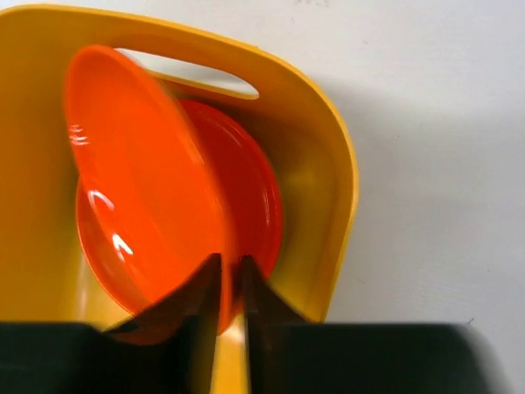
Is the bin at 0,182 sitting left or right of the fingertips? left
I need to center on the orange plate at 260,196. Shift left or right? right
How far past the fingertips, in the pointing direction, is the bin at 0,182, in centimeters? 6.7 centimeters
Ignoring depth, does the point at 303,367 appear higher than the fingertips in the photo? no
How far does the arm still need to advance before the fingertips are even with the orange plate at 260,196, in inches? 2.3 inches
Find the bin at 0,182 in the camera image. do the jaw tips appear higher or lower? lower
